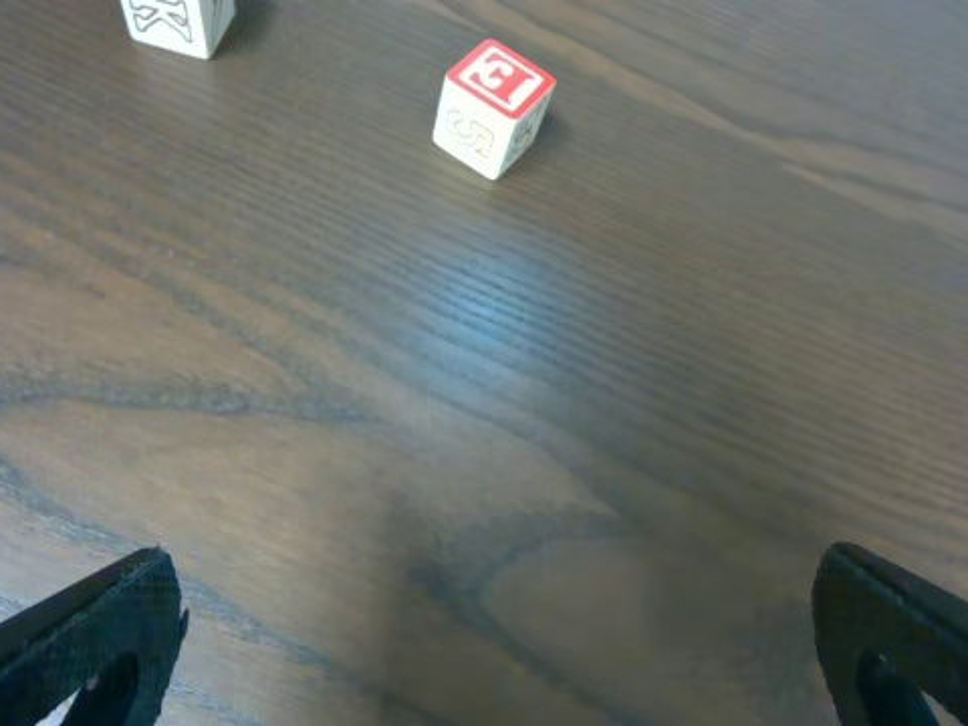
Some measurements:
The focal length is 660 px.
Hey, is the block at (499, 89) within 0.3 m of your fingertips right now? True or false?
True
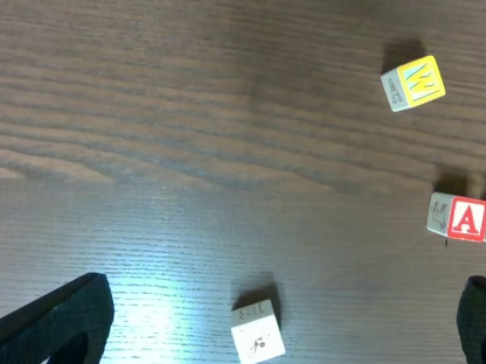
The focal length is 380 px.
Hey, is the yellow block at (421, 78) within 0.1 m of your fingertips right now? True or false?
False
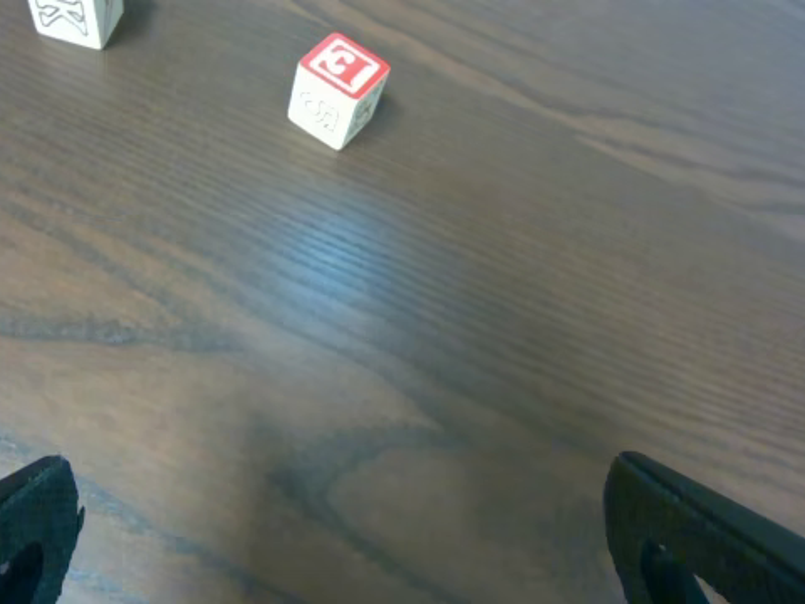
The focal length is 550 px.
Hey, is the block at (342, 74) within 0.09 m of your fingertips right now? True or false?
False
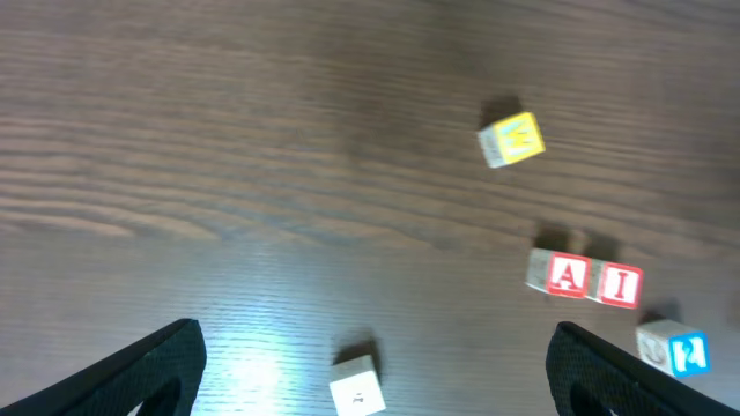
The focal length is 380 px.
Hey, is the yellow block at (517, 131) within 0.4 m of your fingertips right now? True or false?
True
